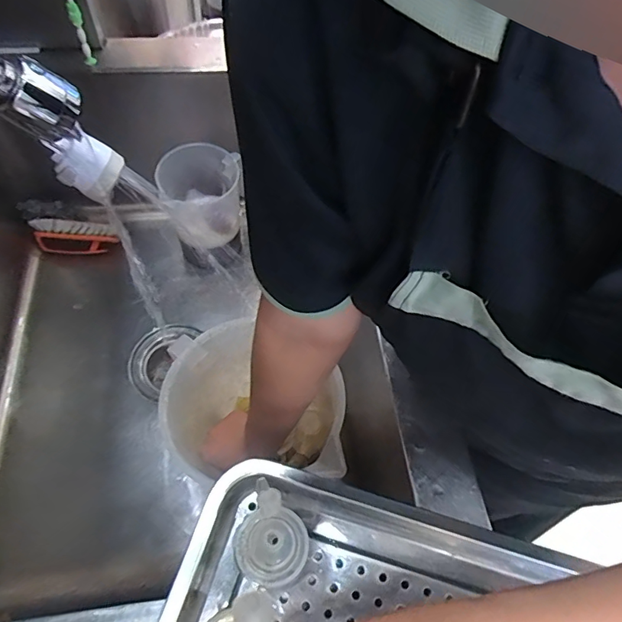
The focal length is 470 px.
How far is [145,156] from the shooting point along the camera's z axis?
32.85 inches

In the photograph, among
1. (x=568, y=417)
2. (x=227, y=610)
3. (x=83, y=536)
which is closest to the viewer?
(x=568, y=417)

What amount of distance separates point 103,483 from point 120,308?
1.011 feet

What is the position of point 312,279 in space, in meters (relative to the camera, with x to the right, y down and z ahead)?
(0.001, -0.020, 0.307)

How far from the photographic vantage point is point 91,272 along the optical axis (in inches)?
35.26

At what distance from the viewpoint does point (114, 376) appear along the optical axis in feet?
2.580

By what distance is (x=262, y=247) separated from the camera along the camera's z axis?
32.5 cm

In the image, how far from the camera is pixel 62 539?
2.137 ft

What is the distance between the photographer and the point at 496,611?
21.5 centimetres

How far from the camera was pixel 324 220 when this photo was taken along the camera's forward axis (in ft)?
0.834

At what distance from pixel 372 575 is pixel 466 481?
12.6cm

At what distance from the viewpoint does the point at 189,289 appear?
874 millimetres

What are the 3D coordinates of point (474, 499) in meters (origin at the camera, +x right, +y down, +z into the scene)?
(0.148, 0.171, 0.426)

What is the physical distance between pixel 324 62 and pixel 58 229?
84.5 cm

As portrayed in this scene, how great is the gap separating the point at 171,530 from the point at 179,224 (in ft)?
1.659

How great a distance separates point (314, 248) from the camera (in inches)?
11.10

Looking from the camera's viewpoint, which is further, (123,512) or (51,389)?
(51,389)

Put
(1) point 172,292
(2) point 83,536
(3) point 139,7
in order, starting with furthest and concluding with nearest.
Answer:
(3) point 139,7 → (1) point 172,292 → (2) point 83,536

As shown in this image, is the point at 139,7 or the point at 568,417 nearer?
the point at 568,417

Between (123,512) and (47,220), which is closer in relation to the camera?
(123,512)

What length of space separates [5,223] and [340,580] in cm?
84.5

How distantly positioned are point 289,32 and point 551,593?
0.896 feet

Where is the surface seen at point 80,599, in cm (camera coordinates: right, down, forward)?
(-30.1, 37.6, 61.3)
